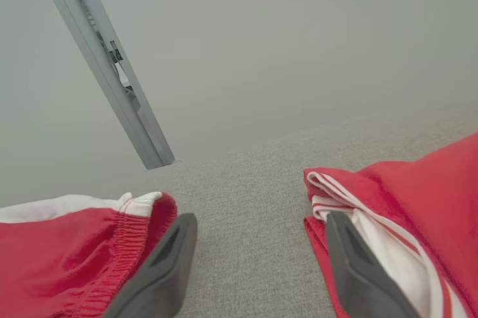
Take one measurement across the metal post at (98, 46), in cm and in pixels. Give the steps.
Actual size ≈ 7.3 cm
Edge pixels: (83, 55), (118, 37)
Size in pixels = √((118 − 83)² + (55 − 37)²) = 39 px
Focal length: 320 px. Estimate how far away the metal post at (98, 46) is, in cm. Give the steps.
Depth = focal length × actual size ÷ size in pixels = 320 × 7.3 ÷ 39 = 59.9 cm
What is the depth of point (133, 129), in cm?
66.8
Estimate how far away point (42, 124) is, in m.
0.654
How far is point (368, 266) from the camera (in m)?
0.080
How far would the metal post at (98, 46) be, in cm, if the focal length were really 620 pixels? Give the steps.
Depth = focal length × actual size ÷ size in pixels = 620 × 7.3 ÷ 39 = 116.1 cm
